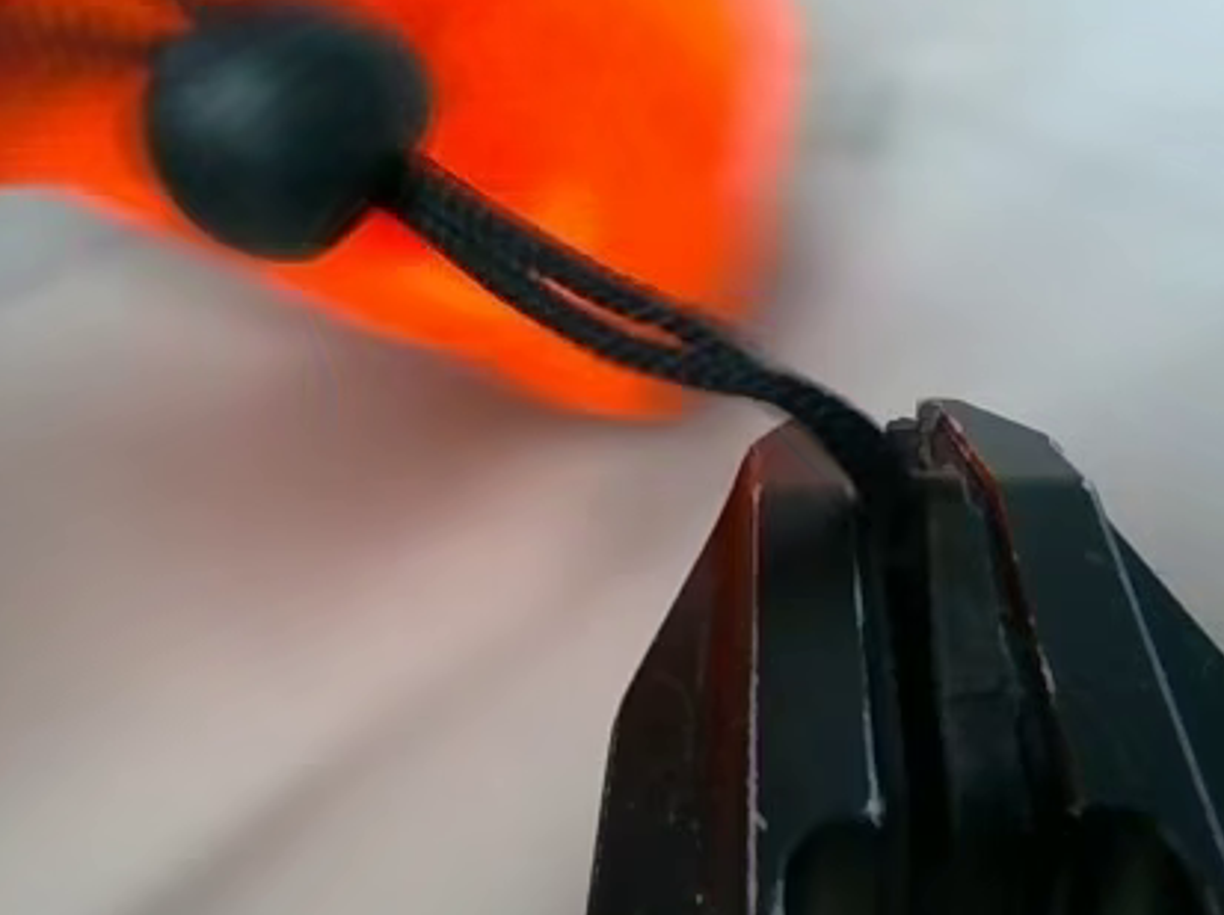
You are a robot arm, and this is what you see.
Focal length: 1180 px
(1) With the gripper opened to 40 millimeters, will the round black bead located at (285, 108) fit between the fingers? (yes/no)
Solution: yes
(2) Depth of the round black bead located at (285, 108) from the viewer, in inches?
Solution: 3.2 inches
